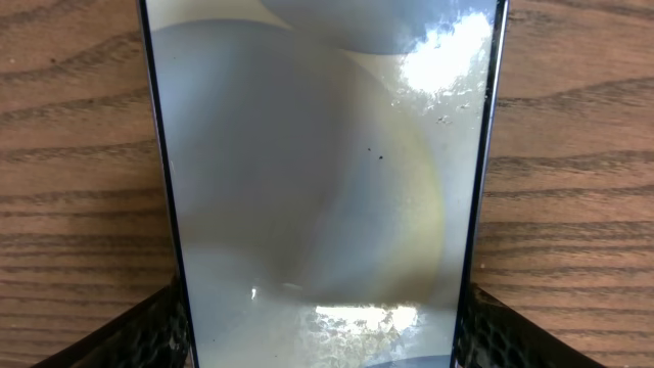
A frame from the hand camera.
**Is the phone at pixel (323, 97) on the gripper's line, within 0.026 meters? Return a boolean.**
false

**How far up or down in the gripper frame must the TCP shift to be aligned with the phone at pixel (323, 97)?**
0.057 meters up

